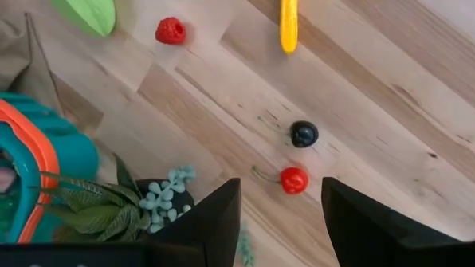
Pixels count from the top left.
For a viewer looking at a mirror reflection of this photo, which item sits on the left-hand side, the red berry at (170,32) or the red cherry at (292,175)?
The red cherry.

Of the gripper's right or left sides in the wrist camera view, which one has the red berry?
Left.

